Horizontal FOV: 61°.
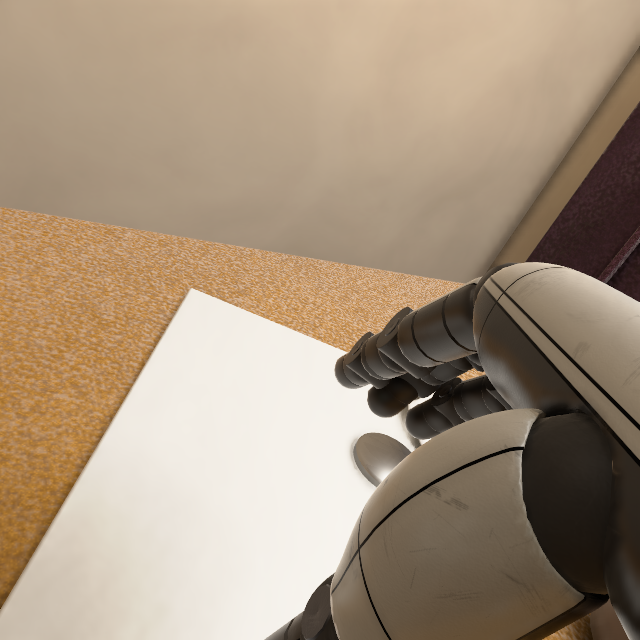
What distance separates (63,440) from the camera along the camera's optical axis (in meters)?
0.39

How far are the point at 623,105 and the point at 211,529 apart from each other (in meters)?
1.73

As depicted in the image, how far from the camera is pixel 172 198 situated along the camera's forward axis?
1.21 meters

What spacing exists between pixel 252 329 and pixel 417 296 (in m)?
0.39

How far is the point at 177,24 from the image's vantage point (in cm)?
99.7

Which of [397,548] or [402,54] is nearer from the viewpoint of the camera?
[397,548]

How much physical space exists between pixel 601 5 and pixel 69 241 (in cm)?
148.6

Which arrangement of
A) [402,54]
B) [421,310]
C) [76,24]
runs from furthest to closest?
[402,54] > [76,24] > [421,310]

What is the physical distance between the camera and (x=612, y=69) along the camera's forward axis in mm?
1566

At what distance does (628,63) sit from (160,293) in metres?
1.63

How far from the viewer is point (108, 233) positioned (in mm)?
643

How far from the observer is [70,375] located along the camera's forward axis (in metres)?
0.44

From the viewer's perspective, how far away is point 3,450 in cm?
36.1

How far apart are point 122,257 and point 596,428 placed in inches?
23.33

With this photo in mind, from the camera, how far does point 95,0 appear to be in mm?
919

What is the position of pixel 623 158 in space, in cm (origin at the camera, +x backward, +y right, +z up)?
(-149.3, 84.2, 44.8)

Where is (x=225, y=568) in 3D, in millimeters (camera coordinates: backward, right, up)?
(-354, -62, -164)

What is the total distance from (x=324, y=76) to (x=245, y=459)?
996mm

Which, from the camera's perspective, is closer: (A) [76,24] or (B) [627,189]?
(A) [76,24]

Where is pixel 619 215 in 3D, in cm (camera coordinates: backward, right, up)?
(-149.1, 83.0, 29.0)

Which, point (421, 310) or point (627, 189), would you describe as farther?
point (627, 189)

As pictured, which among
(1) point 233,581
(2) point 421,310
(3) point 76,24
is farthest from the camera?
(3) point 76,24

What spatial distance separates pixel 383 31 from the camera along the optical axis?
1183mm
